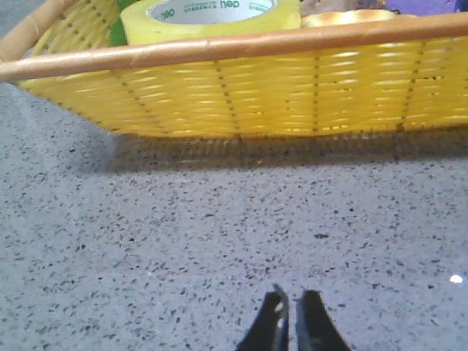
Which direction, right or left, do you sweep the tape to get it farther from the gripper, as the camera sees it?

left

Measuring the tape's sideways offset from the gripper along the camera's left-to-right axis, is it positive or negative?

negative

